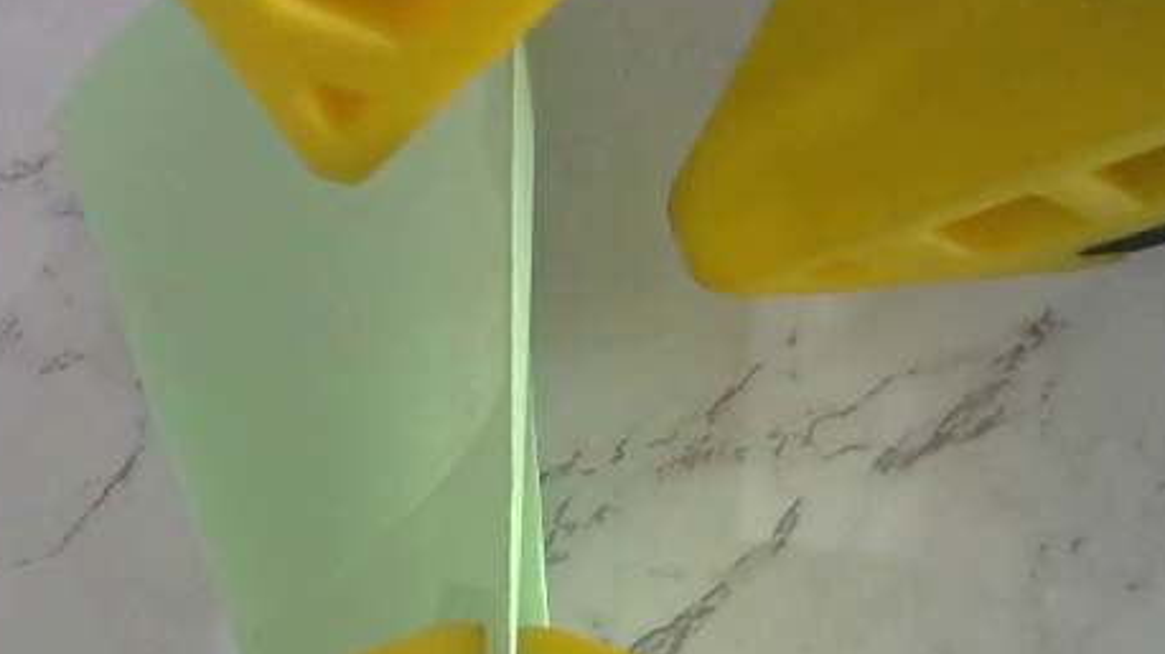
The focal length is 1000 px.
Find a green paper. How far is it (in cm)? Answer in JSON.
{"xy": [329, 337], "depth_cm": 14.0}
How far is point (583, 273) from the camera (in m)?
0.137
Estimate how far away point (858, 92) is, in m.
0.090
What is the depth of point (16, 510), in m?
0.139
